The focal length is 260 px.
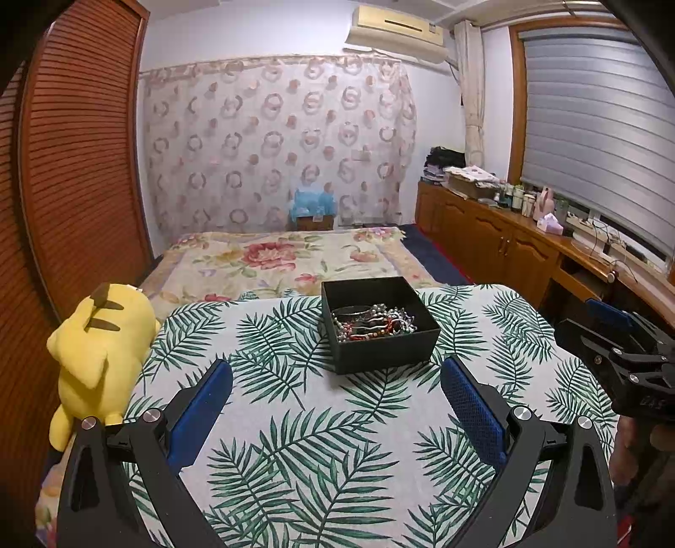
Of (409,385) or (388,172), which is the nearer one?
(409,385)

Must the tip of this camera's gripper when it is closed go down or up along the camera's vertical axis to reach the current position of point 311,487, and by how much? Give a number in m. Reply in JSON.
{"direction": "down", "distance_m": 0.147}

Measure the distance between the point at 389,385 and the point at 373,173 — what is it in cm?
210.9

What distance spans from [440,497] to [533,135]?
2.222 metres

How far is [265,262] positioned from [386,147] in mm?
1538

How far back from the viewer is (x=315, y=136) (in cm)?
185.0

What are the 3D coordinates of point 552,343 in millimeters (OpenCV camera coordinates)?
(381, 100, 333)

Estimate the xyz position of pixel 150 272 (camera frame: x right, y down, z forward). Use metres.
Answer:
(-0.886, -0.071, 1.004)

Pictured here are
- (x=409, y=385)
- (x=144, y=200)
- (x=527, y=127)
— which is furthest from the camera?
(x=144, y=200)

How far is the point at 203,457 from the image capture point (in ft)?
0.634

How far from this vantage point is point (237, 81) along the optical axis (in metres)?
1.441

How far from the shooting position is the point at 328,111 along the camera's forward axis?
1.752 metres

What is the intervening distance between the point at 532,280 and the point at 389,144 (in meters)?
1.571

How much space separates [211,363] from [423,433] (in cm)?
27.1

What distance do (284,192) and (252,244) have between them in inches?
35.37

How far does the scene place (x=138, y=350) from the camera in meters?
0.484

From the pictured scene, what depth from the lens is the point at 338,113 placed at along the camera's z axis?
177.1cm

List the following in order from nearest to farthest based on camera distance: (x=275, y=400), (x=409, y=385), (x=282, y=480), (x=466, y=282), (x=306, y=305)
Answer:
(x=282, y=480) → (x=275, y=400) → (x=409, y=385) → (x=306, y=305) → (x=466, y=282)

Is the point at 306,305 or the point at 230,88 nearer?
the point at 306,305

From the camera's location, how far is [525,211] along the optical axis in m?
1.390

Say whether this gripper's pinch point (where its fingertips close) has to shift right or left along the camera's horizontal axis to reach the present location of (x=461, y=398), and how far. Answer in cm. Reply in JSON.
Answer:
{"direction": "right", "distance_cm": 5.0}

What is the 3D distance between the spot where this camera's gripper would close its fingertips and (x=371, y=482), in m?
0.160

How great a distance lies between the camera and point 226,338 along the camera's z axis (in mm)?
344

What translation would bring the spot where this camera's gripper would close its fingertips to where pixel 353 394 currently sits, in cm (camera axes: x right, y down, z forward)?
(1.9, 8.8, 14.8)

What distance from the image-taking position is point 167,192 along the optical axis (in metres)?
1.733

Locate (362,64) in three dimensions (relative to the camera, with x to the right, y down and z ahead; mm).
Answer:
(209, -1843, 1554)

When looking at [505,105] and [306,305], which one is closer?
[306,305]
